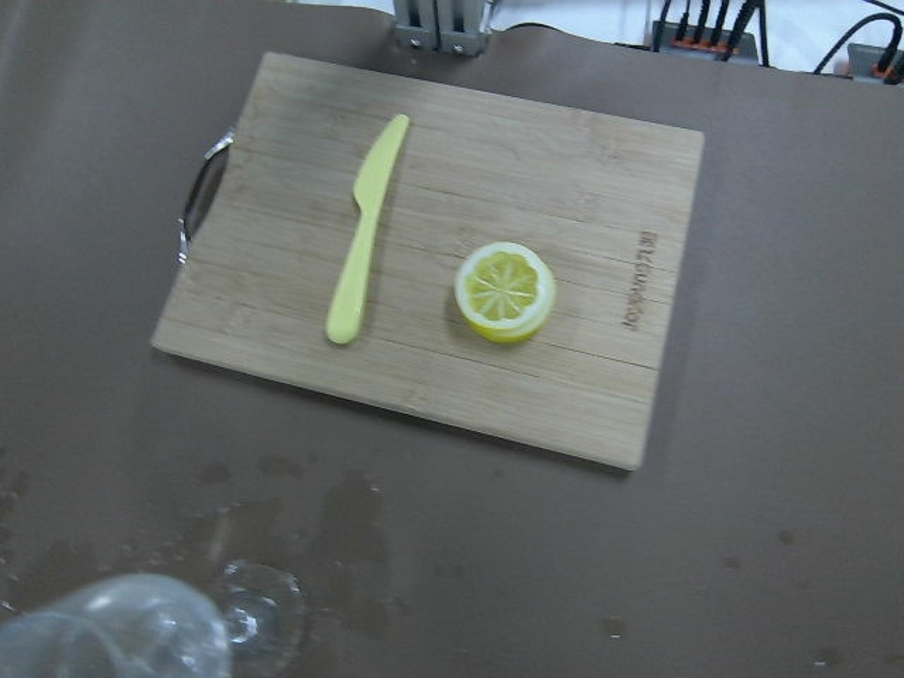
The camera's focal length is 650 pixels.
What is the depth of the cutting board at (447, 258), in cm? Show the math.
True size ~ 32.1 cm
Opposite edges: (209, 211), (670, 302)
Size in pixels = sqrt((670 - 209)**2 + (302 - 211)**2) = 470 px
Depth = focal length * true size / size in pixels = 650 * 32.1 / 470 = 44.4 cm
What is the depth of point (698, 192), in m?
0.458
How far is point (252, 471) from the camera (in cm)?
42.6
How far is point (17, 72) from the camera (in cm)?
52.1
